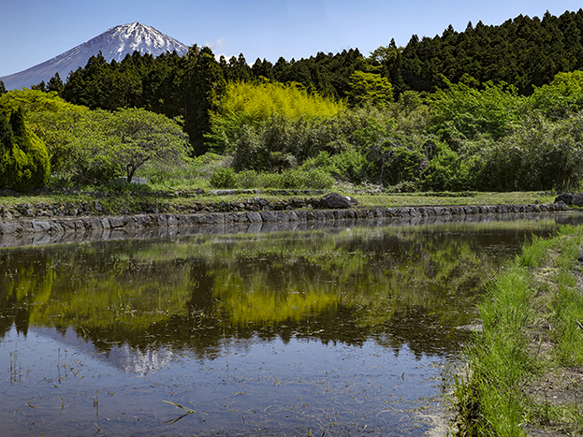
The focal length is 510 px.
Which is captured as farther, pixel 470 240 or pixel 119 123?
pixel 119 123

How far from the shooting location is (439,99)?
37426mm

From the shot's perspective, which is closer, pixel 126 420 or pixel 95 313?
pixel 126 420

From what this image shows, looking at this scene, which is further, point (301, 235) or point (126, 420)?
point (301, 235)

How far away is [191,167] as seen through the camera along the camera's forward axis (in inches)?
958

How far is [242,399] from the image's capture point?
3156 millimetres

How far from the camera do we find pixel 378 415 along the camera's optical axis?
9.50 ft

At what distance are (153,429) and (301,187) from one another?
18894 mm

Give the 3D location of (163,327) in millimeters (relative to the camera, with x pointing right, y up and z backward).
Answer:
(-1198, -1015, -4789)

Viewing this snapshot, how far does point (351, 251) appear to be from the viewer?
10.1 meters

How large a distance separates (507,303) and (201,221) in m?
12.9

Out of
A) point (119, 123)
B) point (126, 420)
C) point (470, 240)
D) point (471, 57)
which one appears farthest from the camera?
point (471, 57)

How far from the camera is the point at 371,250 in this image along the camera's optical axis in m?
10.2

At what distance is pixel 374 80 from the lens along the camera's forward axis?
150ft

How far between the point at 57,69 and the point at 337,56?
33.5m

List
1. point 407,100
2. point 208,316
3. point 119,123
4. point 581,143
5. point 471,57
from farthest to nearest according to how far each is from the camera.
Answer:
1. point 471,57
2. point 407,100
3. point 581,143
4. point 119,123
5. point 208,316

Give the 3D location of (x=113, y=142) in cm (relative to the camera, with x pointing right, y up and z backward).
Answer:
(-598, 255, -1725)

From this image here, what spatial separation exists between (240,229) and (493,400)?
12.5m

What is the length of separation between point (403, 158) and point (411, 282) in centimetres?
1984

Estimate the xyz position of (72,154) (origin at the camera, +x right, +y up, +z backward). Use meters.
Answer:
(-7.12, 2.07, -16.71)

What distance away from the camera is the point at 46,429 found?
2.78 meters

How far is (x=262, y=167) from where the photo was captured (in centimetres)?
2800

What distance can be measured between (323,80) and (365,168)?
2180cm
